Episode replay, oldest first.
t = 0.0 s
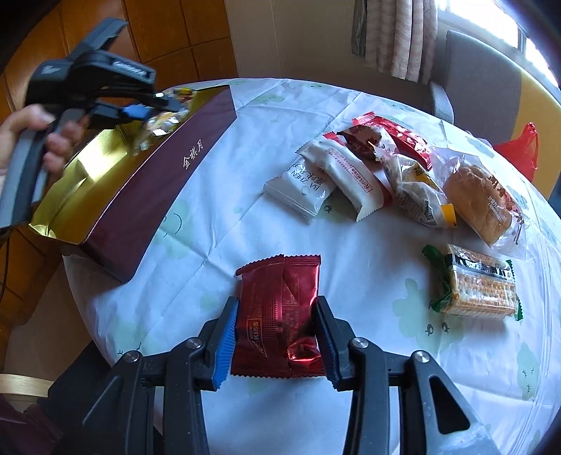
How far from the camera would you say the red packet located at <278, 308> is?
About 10.5 cm.
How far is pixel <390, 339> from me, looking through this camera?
About 10.7 cm.
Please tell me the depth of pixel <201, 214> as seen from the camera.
About 17.0 cm.
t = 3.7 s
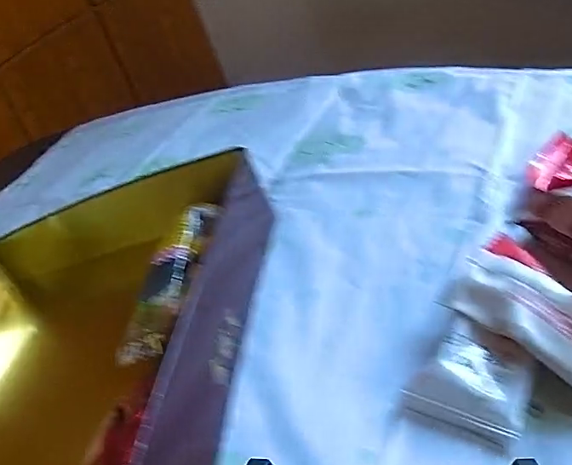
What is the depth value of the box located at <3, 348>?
About 38.0 cm.
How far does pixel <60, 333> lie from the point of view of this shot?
About 35.5 cm.
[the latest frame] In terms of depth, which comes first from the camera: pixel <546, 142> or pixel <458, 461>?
Pixel <458, 461>.
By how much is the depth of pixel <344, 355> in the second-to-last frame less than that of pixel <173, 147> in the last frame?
46.5 cm.
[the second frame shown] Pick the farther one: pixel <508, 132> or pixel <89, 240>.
Pixel <89, 240>.
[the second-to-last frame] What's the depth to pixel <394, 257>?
About 13.7 cm.
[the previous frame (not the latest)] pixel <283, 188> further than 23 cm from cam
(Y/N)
N.
